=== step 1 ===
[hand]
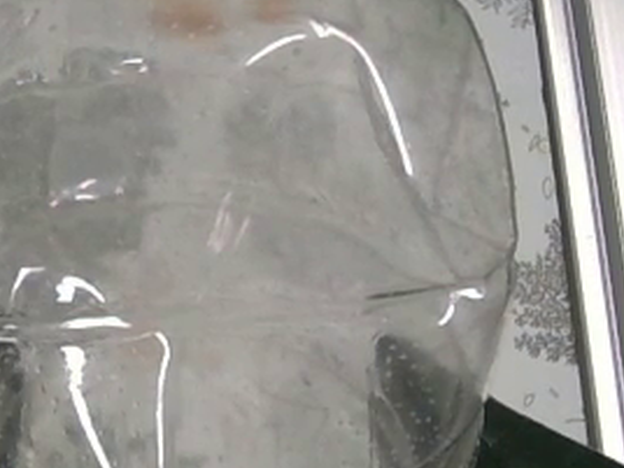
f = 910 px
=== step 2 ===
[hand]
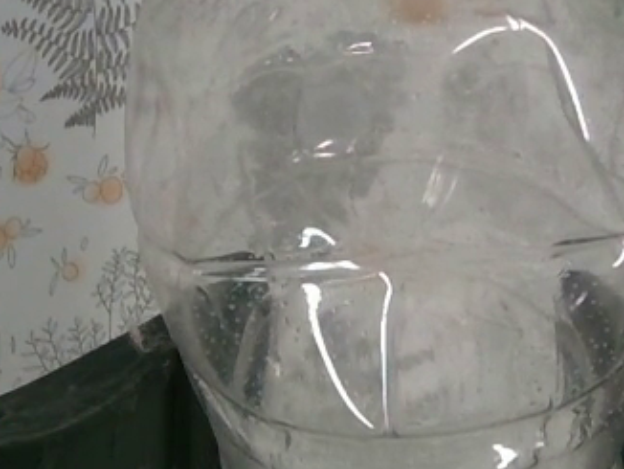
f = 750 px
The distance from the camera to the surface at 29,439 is 7.1 cm.
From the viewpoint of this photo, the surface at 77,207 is 37.9 cm away.
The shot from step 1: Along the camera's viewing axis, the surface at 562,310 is 35.6 cm out.
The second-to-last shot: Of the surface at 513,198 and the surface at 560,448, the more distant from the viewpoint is the surface at 513,198.
